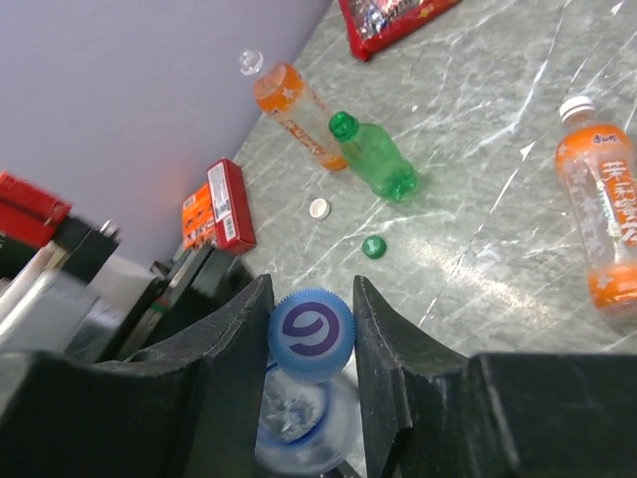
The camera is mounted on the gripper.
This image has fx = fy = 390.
Prompt: Toward which side of the frame must the white cap @ (573, 105) be moved to get to the green cap @ (374, 246)? Say left or right.
Response: left

Prompt: Please state how far the green bottle @ (370, 151) has to travel left/right, up/down and forward/back, in directions relative to the camera, to get to the green cap @ (374, 246). Measure in mm. Positive means left and down and forward.
Response: [-14, 108, 73]

Prompt: hey, in this photo is the orange bottle @ (286, 99) on the left or right side of the white cap @ (573, 105)?
Response: left

Prompt: The white cap @ (573, 105) stays where it is. Does the blue cap @ (311, 329) need to be moved left or right to reach it?
Response: right

